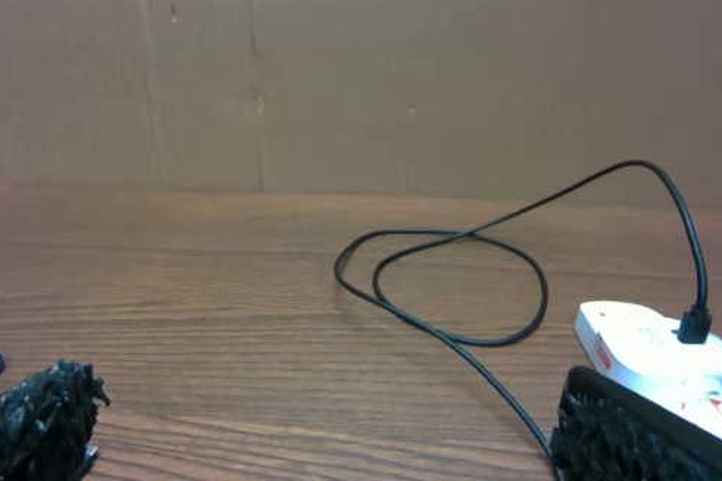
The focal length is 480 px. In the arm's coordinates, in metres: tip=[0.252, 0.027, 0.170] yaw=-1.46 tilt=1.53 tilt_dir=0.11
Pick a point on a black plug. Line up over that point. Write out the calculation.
Black plug: pixel (696, 319)
Going straight down, the gripper lands: below the picture
Offset right in the picture ≈ 0.211 m
Offset up in the picture ≈ 0.152 m
Picture right, in the arm's axes = (cos(yaw), sin(yaw)) = (cos(-1.46), sin(-1.46)) = (0.111, -0.994)
Picture up, in the arm's axes = (-sin(yaw), cos(yaw)) = (0.994, 0.111)
Move = offset right × picture right + offset up × picture up = 0.211 × (0.111, -0.994) + 0.152 × (0.994, 0.111) = (0.175, -0.193) m
New position = tip + move = (0.252, 0.027) + (0.175, -0.193) = (0.427, -0.166) m
Length of the move = √(0.175² + (-0.193)²) = 0.261 m
Lined up to begin with (within 0.02 m)? 0.261 ≥ 0.02, so no
